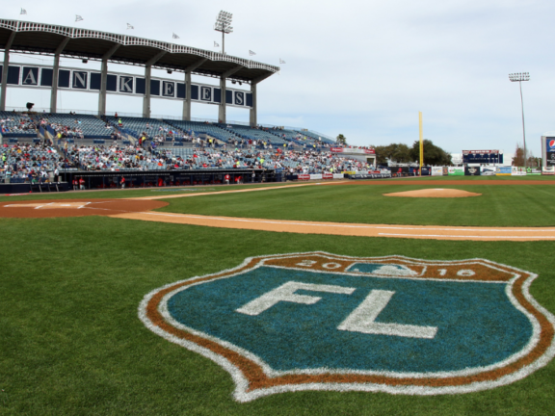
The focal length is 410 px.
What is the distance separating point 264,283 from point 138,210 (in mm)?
11707

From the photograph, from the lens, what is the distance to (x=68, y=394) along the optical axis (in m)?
3.10

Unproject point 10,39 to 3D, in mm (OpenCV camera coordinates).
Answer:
(-26415, -16714, 38543)

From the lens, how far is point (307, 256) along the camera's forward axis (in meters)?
7.92

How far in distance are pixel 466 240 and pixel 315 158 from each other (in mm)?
50102

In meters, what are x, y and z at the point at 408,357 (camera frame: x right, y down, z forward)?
(1.18, 1.36, 3.82)

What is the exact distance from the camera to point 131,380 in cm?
330

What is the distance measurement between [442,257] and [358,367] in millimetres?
4898

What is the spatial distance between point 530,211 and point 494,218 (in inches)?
109

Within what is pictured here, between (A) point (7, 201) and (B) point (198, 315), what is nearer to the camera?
(B) point (198, 315)

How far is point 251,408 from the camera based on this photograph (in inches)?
119

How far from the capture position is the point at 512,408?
309 centimetres

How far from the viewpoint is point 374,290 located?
5.77 meters

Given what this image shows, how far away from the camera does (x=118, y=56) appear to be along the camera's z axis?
47.0 m

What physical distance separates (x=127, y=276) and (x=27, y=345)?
2.51m

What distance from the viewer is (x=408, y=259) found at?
303 inches

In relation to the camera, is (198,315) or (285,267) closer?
(198,315)

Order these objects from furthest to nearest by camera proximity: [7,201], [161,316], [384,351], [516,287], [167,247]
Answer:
[7,201], [167,247], [516,287], [161,316], [384,351]

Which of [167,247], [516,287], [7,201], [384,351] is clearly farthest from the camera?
[7,201]

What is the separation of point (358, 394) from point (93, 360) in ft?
7.64

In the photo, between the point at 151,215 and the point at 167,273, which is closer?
the point at 167,273

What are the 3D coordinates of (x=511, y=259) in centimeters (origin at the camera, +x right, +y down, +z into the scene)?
(419, 93, 770)

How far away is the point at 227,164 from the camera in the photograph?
44402 millimetres
